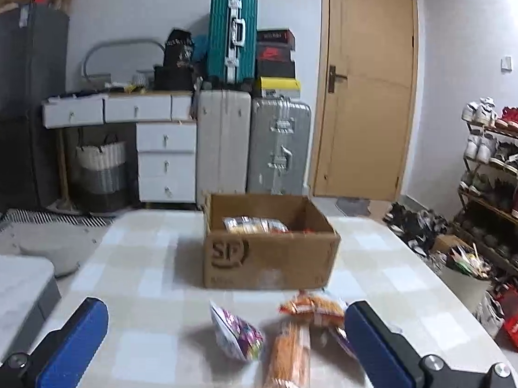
i need the depth for the cardboard SF box near column 299, row 259
(Unit: centimeters) No need to be exact. -> ~46cm
the cardboard SF box near column 299, row 259 how wide
(Unit: centimeters) No need to be exact. -> ~22cm
